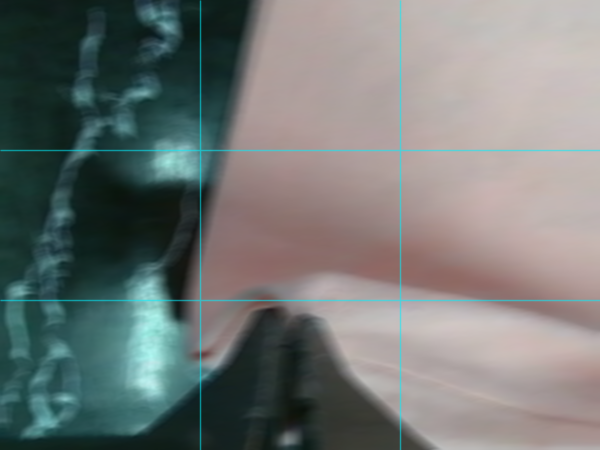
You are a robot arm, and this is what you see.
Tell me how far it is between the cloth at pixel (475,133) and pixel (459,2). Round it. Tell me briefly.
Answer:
roughly 0.04m
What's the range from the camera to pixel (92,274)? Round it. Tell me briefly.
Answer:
Around 0.20m.
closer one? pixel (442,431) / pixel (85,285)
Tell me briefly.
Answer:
pixel (85,285)
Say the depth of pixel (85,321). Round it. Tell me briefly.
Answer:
Looks like 0.20m.
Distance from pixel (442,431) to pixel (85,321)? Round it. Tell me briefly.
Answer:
~0.13m
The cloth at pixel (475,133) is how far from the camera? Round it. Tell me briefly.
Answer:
That's 0.24m.
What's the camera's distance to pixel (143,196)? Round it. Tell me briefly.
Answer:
About 0.20m from the camera.
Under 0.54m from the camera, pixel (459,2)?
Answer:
Yes
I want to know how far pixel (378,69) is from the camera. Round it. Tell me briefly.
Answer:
Looks like 0.22m.
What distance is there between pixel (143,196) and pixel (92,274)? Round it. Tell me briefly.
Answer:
I'd say 0.03m.
